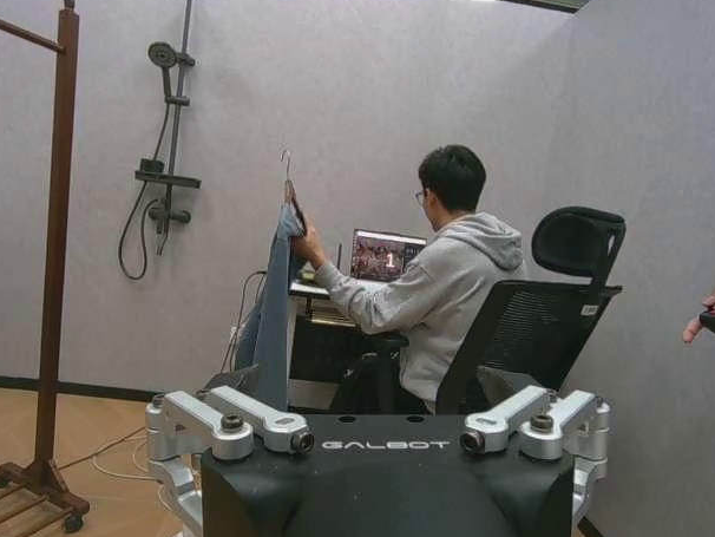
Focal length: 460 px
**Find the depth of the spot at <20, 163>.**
~215.0 cm

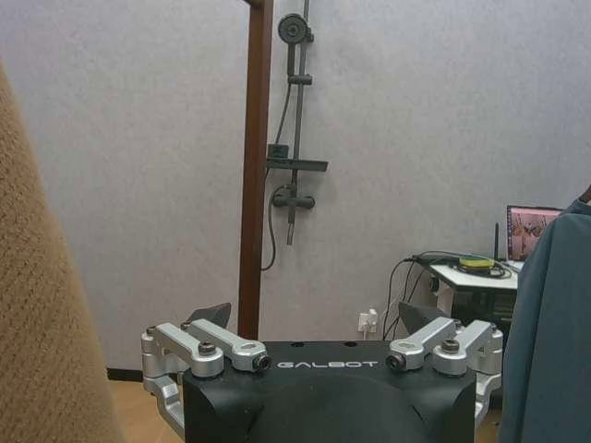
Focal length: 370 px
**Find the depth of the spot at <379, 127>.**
~165.2 cm

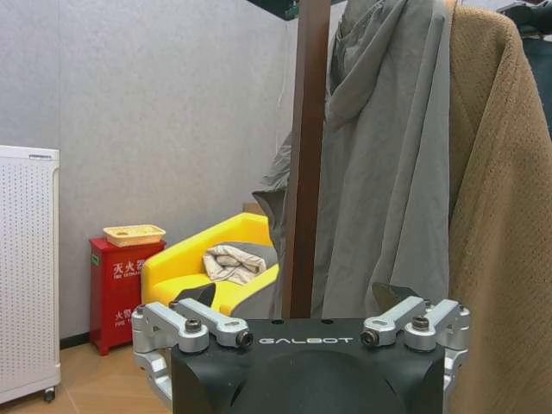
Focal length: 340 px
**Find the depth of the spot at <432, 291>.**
~31.6 cm

